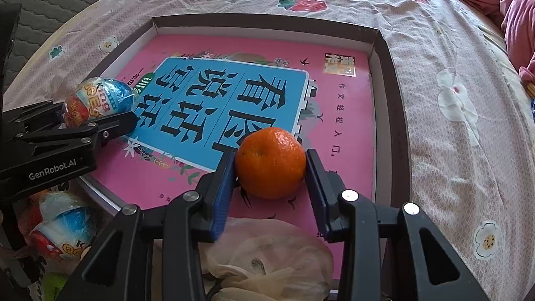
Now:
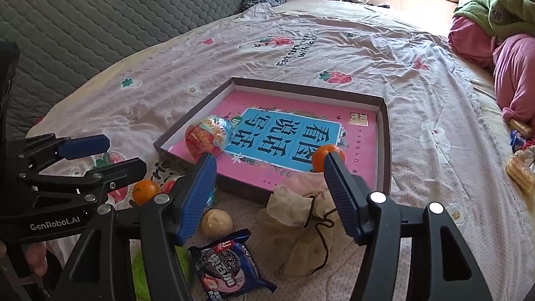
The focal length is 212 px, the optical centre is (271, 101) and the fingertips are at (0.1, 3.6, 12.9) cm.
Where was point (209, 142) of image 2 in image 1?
[82, 120]
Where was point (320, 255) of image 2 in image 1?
out of view
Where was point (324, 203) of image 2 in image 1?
out of view
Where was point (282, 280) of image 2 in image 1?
out of view
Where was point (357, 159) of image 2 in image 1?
[337, 146]
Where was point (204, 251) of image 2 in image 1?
out of view
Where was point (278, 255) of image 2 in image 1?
out of view
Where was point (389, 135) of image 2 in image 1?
[398, 91]
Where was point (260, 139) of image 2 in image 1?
[168, 110]
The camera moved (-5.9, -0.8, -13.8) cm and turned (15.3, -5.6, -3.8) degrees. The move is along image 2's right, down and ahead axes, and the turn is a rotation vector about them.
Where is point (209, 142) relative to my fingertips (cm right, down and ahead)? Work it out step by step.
Same point in image 1: (82, 120)
Lens distortion: too large to triangulate
Depth ≈ 25.8 cm
Right of the camera ≈ -7.8 cm
Down from the camera ≈ 5.2 cm
Offset = (right, down, depth) − fingertips = (-7.8, 5.2, 25.8) − (0.1, 3.6, 12.9) = (-7.9, 1.6, 12.9) cm
Would the fingertips close on that exact spot? no
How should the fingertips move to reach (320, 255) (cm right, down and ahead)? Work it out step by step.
Same point in image 1: out of view, so can't triangulate
Depth ≈ 13.7 cm
Right of the camera ≈ 4.1 cm
Down from the camera ≈ 12.7 cm
Offset = (right, down, depth) − fingertips = (4.1, 12.7, 13.7) − (0.1, 3.6, 12.9) = (4.0, 9.1, 0.8) cm
Would the fingertips close on that exact spot? no
